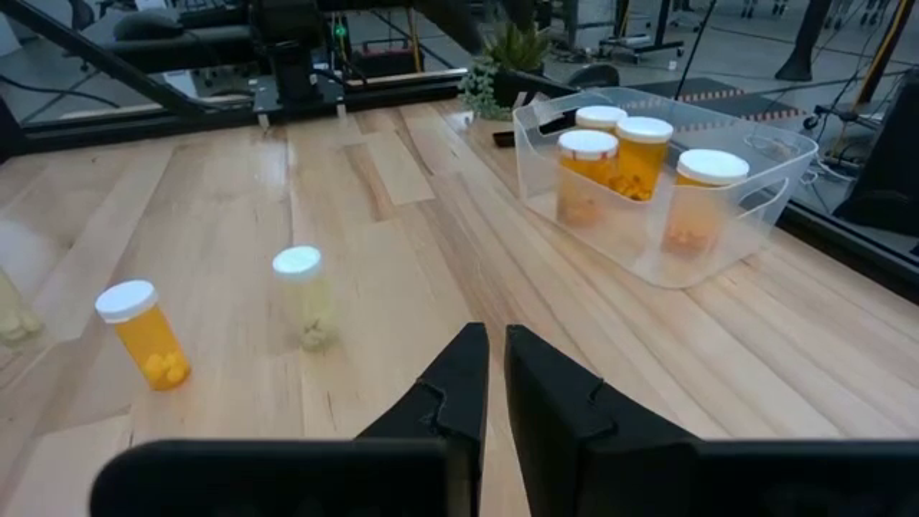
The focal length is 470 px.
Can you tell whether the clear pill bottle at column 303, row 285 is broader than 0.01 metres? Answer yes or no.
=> Yes.
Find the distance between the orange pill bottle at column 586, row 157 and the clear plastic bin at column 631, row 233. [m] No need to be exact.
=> Roughly 0.07 metres.
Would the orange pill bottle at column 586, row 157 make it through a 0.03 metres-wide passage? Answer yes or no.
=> No.
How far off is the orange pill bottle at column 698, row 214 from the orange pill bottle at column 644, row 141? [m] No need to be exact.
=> Roughly 0.11 metres.
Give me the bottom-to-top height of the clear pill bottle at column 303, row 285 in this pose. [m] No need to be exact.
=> Roughly 0.06 metres.
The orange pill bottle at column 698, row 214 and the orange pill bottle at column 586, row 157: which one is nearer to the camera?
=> The orange pill bottle at column 698, row 214.
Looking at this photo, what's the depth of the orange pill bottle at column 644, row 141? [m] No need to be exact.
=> Roughly 0.39 metres.
